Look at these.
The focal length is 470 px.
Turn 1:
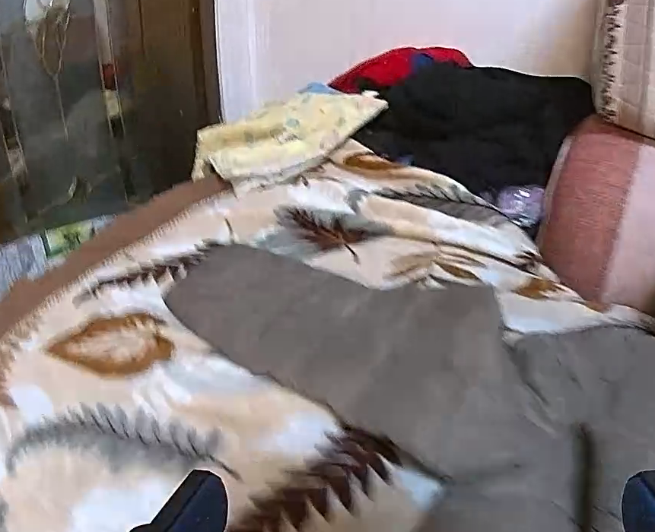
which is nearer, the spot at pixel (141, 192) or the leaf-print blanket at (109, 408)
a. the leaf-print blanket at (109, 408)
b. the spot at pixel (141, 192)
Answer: a
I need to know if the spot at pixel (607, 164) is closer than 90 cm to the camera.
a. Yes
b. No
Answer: a
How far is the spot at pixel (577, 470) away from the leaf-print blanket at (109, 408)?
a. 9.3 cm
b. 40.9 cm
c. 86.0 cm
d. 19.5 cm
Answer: b
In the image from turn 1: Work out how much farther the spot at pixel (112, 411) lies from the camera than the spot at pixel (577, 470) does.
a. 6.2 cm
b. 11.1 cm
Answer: b
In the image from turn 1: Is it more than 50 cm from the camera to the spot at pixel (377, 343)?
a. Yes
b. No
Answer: b
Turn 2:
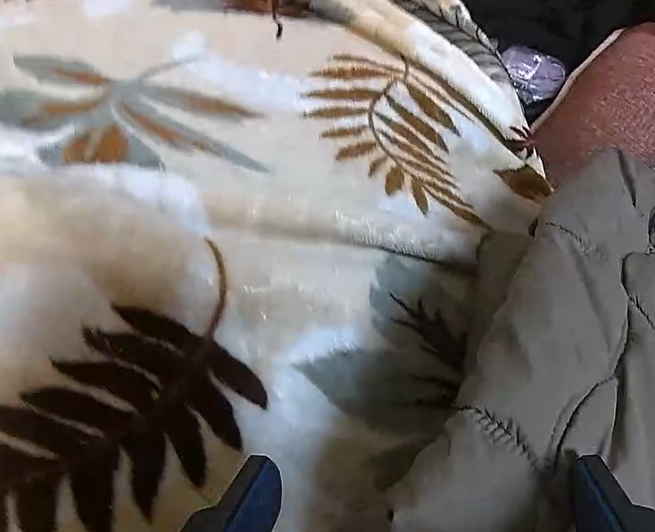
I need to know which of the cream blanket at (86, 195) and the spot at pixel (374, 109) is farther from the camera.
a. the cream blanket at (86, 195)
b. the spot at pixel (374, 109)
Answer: b
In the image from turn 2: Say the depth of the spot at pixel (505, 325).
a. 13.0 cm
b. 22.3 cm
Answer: a
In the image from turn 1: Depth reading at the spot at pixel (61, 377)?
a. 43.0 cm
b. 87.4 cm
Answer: a
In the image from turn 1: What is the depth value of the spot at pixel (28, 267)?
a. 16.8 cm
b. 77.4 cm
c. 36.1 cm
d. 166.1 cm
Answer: b
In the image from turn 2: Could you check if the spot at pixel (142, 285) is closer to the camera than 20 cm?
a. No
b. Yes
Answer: b
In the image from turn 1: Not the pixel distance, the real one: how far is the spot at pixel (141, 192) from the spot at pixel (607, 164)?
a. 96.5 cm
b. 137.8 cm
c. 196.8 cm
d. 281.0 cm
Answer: a
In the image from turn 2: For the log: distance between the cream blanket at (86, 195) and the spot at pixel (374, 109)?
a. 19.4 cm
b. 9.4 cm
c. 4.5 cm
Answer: a
